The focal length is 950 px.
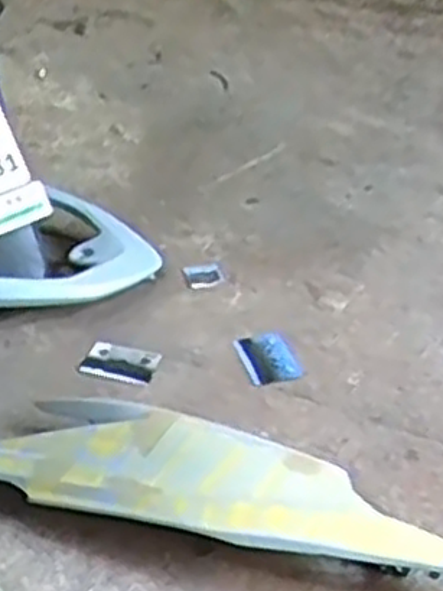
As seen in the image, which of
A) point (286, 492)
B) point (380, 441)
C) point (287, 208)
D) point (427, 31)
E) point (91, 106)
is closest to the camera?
point (286, 492)

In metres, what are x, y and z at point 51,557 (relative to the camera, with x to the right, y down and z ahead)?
(-0.163, 0.251, 0.885)

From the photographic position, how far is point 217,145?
1584 mm

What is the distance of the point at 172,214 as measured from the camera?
1.384 m

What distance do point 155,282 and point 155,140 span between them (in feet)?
1.281

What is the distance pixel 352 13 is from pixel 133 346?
115.6cm

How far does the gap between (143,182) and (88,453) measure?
606mm

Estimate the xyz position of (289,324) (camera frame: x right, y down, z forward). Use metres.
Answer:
(0.083, 0.037, 1.189)

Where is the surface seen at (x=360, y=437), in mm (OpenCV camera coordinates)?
(150, 154, 1040)

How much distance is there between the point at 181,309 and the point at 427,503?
409 millimetres

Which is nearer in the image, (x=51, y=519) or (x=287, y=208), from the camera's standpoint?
(x=51, y=519)

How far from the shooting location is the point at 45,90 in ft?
5.440

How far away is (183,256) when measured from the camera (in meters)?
1.291

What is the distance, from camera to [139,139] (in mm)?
1554

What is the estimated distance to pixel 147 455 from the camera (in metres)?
0.907

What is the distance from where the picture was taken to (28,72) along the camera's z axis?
169.9cm

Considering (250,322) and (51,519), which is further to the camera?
(250,322)

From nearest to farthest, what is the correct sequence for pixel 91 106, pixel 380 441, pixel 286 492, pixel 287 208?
pixel 286 492, pixel 380 441, pixel 287 208, pixel 91 106

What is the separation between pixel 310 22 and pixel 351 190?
0.556m

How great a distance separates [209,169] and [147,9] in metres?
0.555

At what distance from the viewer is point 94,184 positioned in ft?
4.750

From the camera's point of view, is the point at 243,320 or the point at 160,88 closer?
the point at 243,320

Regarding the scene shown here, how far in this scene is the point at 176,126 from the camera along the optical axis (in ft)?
5.327
